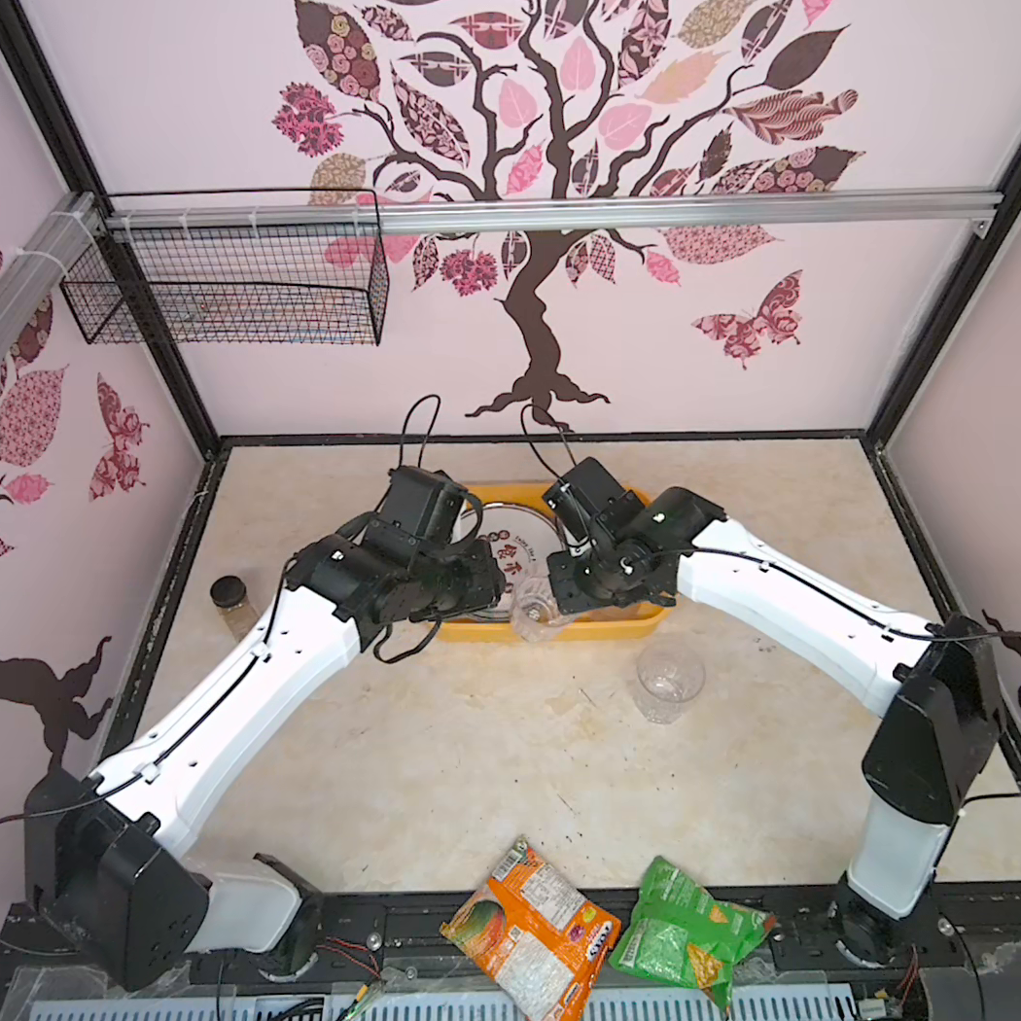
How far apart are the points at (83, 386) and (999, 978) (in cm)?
122.6
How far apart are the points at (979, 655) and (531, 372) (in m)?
0.837
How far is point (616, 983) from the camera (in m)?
0.729
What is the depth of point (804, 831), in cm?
83.2
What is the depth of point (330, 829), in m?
0.846
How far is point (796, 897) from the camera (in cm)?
77.5
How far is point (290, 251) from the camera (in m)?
0.946
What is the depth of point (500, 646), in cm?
98.6
